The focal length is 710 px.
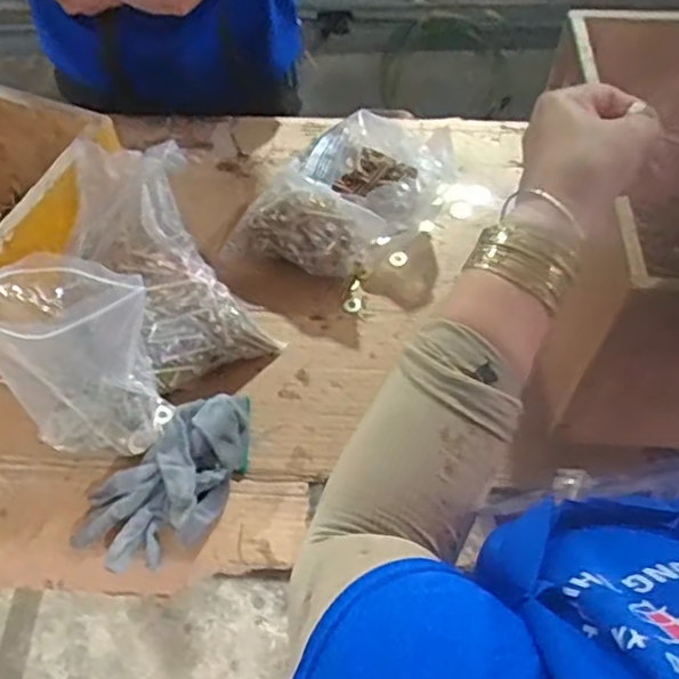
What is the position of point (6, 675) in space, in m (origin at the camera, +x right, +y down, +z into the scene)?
(-0.622, 0.627, 1.319)

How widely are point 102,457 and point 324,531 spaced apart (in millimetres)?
410

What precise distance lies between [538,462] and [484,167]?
0.403 metres

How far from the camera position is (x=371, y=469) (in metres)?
0.332

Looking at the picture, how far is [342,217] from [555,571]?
549 mm

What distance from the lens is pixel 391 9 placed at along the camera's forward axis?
1.983 meters

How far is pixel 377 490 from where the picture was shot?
1.071ft

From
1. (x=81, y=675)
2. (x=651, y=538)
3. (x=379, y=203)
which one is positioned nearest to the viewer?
(x=651, y=538)

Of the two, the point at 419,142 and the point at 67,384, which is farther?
the point at 419,142

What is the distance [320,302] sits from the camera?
0.779 m

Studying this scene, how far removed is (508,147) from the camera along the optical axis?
3.085 feet

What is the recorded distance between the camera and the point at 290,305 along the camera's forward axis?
776 millimetres

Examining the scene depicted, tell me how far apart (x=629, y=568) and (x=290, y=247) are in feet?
1.871

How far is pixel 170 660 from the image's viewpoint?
1341 millimetres

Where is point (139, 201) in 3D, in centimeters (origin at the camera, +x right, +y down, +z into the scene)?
(-19.7, -13.6, 70.2)

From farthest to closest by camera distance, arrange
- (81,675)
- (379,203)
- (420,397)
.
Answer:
(81,675)
(379,203)
(420,397)

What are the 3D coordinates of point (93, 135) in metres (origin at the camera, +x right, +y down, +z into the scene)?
(-0.228, -0.189, 0.656)

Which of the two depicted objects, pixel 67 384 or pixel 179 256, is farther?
pixel 179 256

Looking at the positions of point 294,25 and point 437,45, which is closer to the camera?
point 294,25

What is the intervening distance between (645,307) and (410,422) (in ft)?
0.854

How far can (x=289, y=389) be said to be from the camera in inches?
28.21

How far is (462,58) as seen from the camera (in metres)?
2.407

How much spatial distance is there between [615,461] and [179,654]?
3.227 ft
